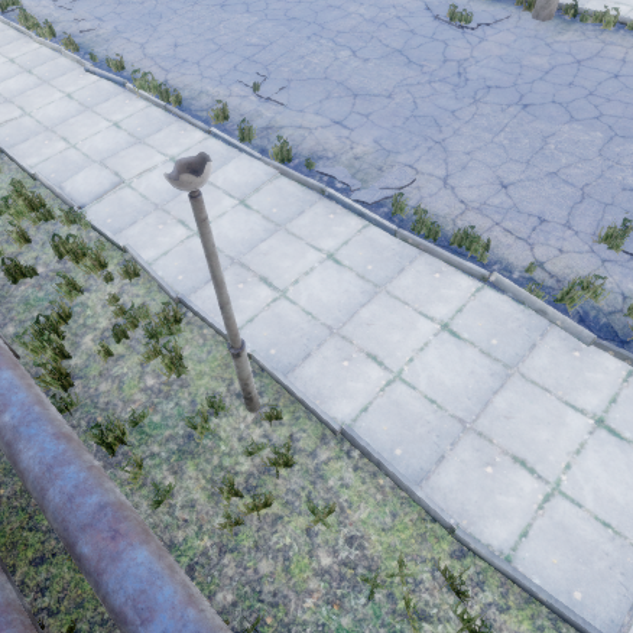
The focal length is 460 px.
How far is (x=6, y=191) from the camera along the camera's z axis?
8.29m

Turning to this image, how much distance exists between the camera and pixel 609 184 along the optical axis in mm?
7948

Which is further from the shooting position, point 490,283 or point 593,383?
point 490,283

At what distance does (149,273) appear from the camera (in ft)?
22.3

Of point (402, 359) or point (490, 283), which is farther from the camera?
point (490, 283)

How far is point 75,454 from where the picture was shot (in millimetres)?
3918

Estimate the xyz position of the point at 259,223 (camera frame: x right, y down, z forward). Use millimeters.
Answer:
(-953, -1511, 7578)

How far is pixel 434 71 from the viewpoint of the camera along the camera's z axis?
10.5 m

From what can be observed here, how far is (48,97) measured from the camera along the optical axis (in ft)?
34.2

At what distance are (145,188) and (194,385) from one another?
433 centimetres

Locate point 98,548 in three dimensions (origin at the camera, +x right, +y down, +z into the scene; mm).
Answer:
(-1678, 1789, 3372)

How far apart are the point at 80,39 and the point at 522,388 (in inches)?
543

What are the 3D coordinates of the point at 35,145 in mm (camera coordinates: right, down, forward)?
(-5779, -3503, 9220)

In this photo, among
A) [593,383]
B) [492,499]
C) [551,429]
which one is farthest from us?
[593,383]

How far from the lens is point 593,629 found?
405cm

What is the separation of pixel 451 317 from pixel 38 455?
5.05 metres

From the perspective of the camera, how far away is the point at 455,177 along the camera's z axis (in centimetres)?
818

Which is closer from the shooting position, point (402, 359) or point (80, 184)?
point (402, 359)

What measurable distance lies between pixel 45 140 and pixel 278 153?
5.01 m

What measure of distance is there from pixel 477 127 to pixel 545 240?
3079mm

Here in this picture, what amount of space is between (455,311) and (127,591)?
196 inches

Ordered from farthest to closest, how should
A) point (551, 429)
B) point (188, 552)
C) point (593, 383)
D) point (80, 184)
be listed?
point (80, 184)
point (593, 383)
point (551, 429)
point (188, 552)

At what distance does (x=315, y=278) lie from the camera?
6.81 m
